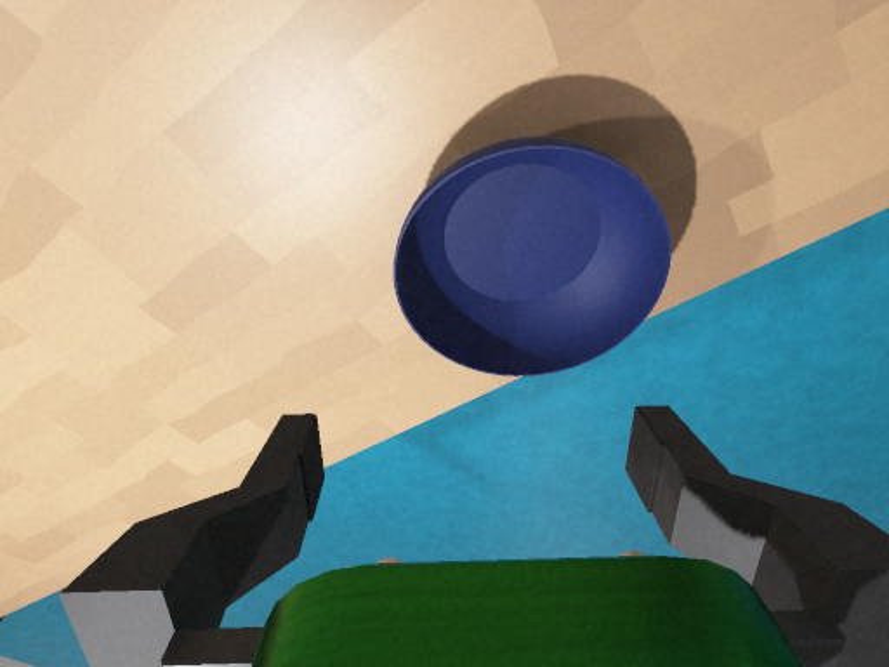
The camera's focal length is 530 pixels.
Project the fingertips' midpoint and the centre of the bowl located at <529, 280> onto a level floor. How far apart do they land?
8.8 cm.
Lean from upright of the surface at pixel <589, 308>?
41 degrees.
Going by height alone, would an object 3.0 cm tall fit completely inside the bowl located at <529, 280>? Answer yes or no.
Yes.
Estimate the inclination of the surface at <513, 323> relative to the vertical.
47 degrees.
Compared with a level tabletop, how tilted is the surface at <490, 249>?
0 degrees.
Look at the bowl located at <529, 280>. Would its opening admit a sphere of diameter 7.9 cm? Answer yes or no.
Yes.
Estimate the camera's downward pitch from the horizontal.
49 degrees.
